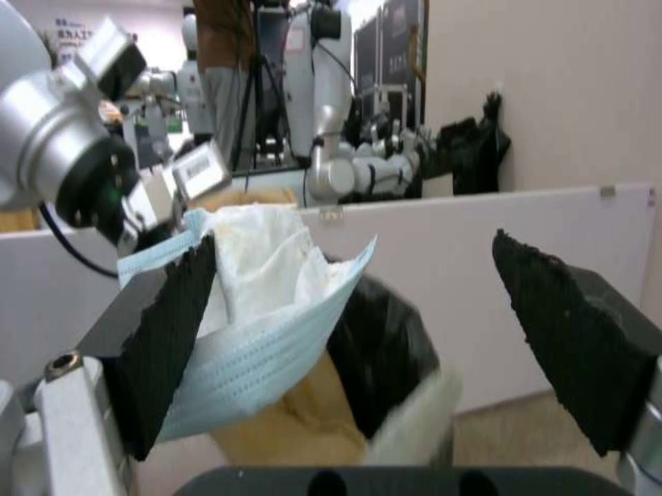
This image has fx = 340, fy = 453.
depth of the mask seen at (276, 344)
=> 11.7 cm
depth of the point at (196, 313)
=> 10.8 cm
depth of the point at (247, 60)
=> 177.8 cm
